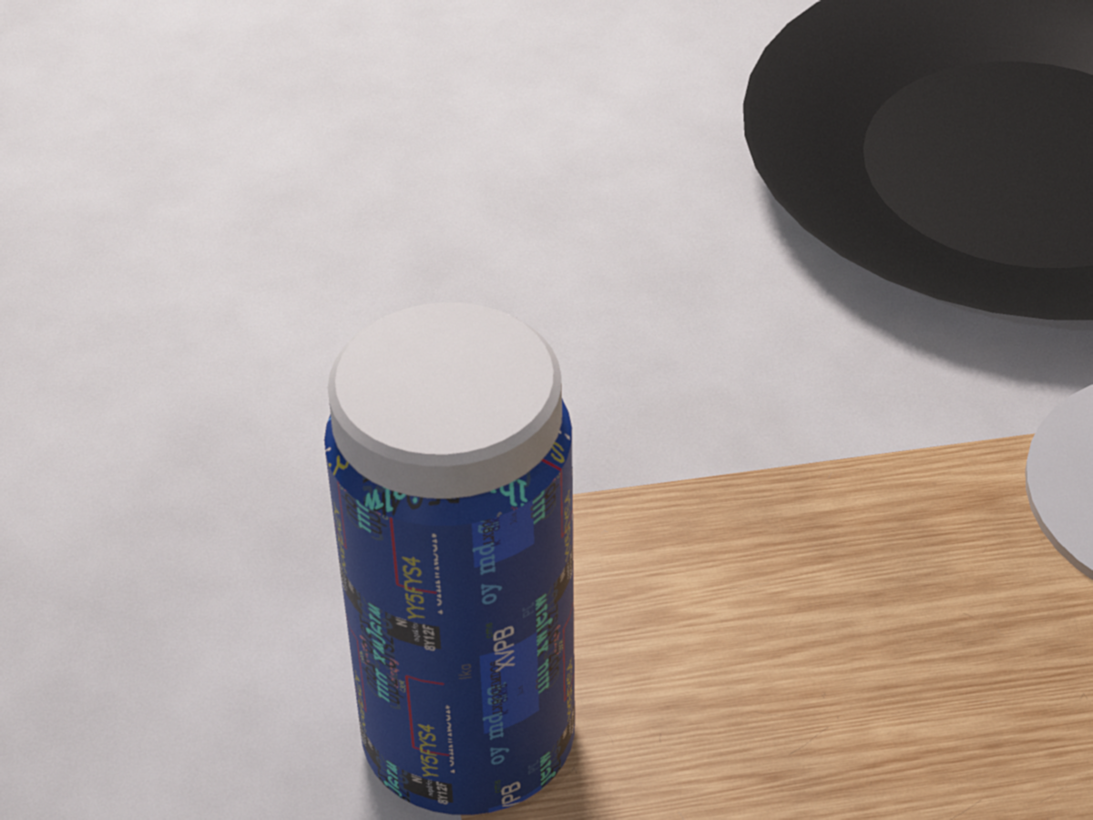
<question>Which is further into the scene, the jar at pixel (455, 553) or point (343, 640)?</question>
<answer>Point (343, 640) is more distant.</answer>
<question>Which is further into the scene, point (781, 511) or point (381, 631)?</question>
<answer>Point (781, 511) is more distant.</answer>
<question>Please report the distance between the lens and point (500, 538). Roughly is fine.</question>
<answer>Looks like 52 cm.</answer>
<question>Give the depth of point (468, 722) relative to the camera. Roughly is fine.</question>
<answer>Estimated at 57 cm.</answer>
